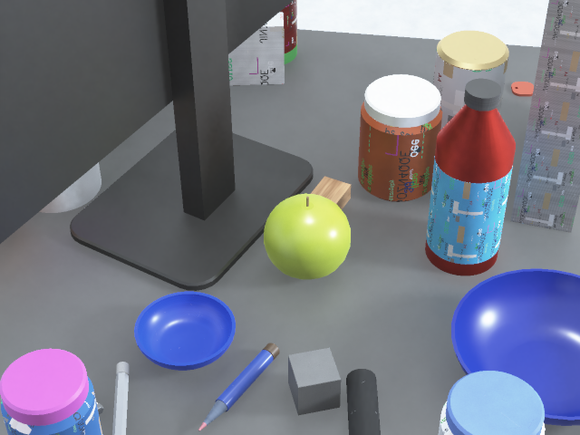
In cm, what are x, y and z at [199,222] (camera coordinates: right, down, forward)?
(-8.8, 0.5, 102.1)

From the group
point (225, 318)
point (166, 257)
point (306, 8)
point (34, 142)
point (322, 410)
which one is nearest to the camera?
point (34, 142)

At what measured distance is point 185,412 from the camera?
856 mm

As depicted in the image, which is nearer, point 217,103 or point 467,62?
point 217,103

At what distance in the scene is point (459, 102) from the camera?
1078mm

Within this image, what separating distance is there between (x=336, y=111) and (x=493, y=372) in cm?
50.5

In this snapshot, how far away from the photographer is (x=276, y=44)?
46.67 inches

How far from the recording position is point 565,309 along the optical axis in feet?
3.011

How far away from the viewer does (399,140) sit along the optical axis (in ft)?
3.280

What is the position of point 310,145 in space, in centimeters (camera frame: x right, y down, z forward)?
(2.2, -7.8, 113.1)

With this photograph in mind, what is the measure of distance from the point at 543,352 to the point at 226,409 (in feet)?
0.910

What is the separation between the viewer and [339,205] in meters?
1.038

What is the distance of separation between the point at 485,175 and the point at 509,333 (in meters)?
0.141

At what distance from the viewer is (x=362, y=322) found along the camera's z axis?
36.67 inches

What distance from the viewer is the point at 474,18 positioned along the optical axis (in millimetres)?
2990

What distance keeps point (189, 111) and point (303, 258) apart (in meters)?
0.168

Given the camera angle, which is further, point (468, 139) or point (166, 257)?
point (166, 257)
